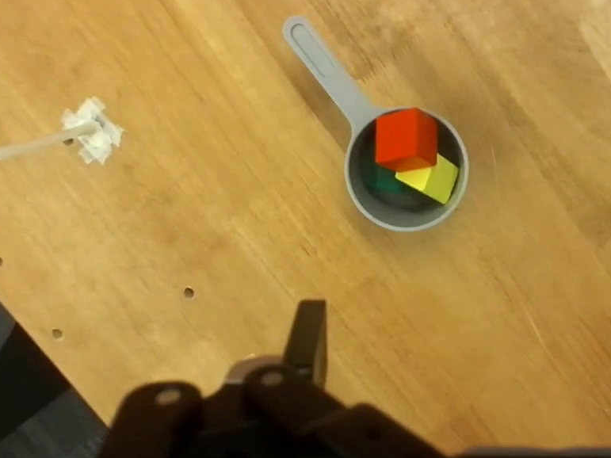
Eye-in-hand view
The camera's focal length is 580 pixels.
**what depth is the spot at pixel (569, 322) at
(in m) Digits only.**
0.456

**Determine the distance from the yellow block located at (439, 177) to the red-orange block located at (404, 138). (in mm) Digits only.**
49

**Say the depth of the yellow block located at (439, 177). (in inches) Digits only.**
15.8

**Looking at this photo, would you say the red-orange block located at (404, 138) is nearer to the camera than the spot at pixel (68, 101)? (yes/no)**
Yes.

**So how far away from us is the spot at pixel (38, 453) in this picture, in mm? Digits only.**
1668

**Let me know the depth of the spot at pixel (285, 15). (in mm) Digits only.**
454

